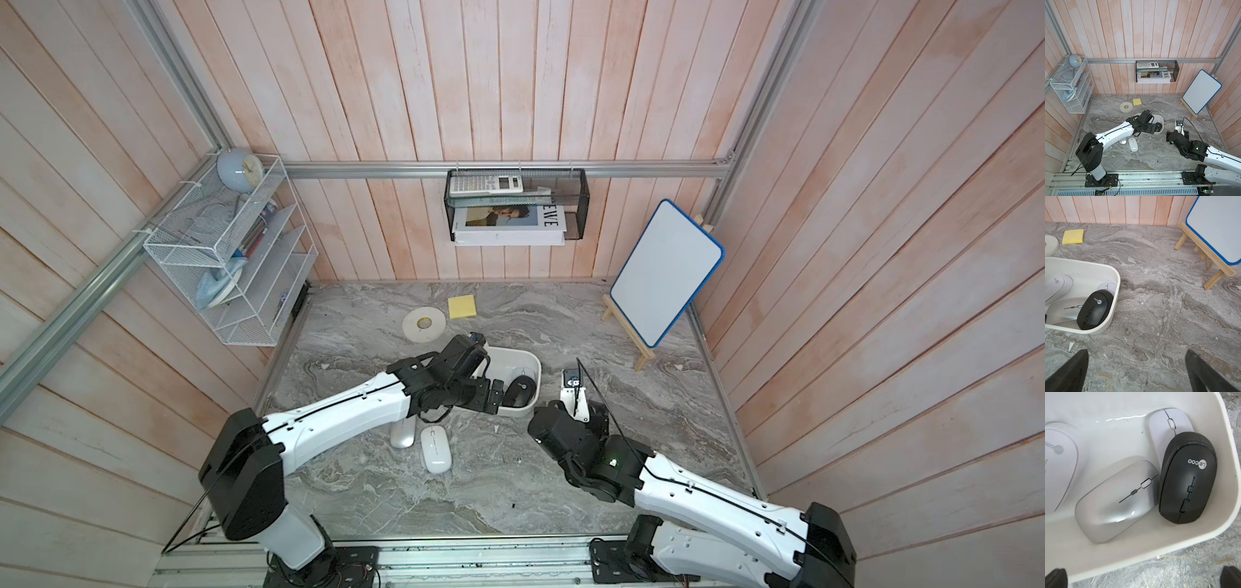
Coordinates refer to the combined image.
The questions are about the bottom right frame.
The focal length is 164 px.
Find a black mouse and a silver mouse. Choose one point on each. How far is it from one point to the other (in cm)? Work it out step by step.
Black mouse: pixel (1189, 480), depth ~ 16.5 cm
Silver mouse: pixel (1114, 500), depth ~ 19.8 cm
Offset across the image ~ 8.4 cm
Depth offset = 19.8 - 16.5 = 3.3 cm
Straight-line distance = sqrt(offset across the image**2 + depth offset**2) = sqrt(8.4**2 + 3.3**2) = 9.0 cm
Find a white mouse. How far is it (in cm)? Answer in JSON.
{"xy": [1046, 467], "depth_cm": 17.2}
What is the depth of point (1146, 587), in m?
0.205
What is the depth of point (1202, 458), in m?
0.166
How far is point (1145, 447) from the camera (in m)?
0.219
